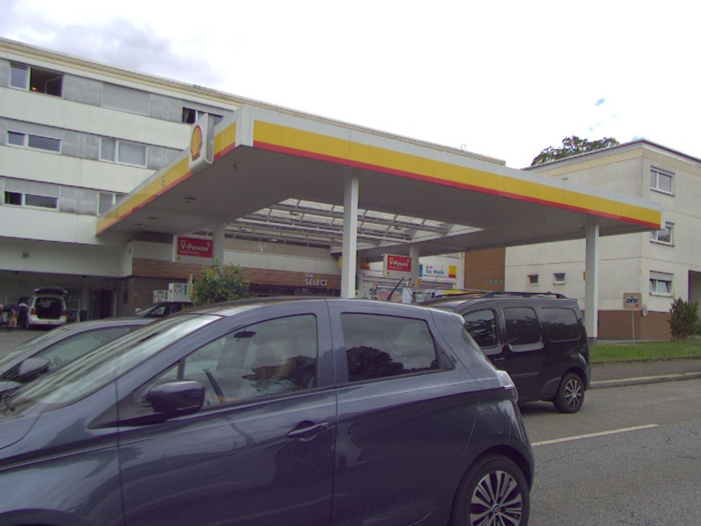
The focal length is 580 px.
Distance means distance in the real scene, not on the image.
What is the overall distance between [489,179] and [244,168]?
278 inches

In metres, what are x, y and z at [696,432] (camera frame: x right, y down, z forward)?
(4.27, 2.03, 7.35)

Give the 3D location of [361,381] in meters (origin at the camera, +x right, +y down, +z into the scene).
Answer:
(0.06, 0.71, 3.62)

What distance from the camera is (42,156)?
27.3 metres

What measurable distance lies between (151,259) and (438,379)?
26741 millimetres

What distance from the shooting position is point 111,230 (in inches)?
1135

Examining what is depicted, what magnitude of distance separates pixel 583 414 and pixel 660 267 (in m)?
27.3

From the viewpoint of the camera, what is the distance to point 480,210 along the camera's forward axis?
71.0 feet

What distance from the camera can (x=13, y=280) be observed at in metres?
30.5

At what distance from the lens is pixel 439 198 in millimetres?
19665

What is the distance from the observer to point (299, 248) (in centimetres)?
3313

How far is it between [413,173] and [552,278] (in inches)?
879

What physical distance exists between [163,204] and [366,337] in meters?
19.1

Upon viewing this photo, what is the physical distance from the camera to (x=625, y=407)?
9.37 meters

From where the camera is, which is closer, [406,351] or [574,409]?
[406,351]

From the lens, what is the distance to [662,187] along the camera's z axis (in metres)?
33.2

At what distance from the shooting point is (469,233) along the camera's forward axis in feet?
88.0

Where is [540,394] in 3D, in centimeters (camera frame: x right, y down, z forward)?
(120, 80, 369)

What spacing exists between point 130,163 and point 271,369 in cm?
2959

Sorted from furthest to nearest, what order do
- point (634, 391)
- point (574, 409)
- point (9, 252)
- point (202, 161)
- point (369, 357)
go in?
point (9, 252), point (202, 161), point (634, 391), point (574, 409), point (369, 357)

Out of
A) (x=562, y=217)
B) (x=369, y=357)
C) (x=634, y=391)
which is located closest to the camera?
(x=369, y=357)

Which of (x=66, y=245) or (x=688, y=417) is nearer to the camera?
(x=688, y=417)

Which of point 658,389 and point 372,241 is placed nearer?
point 658,389
